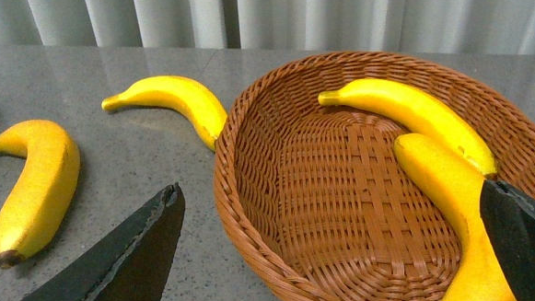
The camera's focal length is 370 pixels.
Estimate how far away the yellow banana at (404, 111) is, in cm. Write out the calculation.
True size ≈ 16.1 cm
Opposite edges: (345, 86), (488, 148)
Size in pixels = √((488 − 345)² + (148 − 86)²) = 156 px
Distance = focal length × true size / size in pixels = 370 × 16.1 / 156 = 38.2 cm
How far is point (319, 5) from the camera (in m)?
0.605
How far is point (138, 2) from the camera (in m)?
0.612
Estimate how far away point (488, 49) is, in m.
0.639
